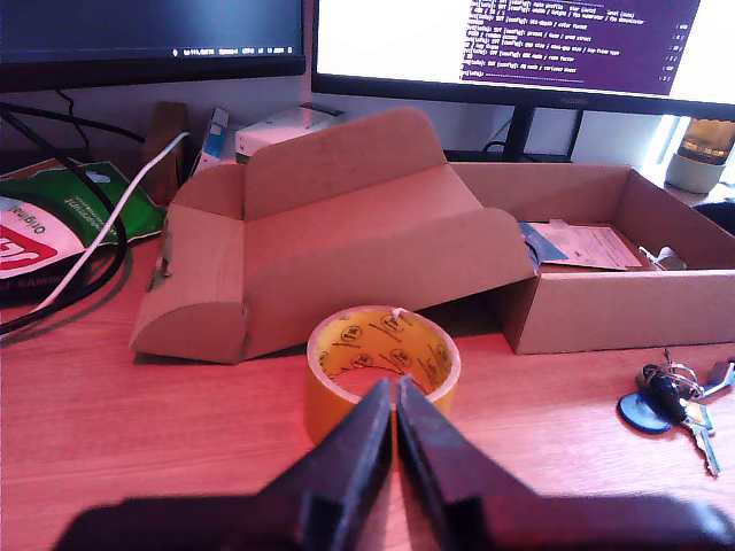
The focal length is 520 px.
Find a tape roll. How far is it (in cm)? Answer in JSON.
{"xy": [392, 339], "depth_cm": 32.9}
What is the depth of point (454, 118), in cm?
74.0
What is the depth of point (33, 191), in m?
0.430
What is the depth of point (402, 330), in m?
0.323
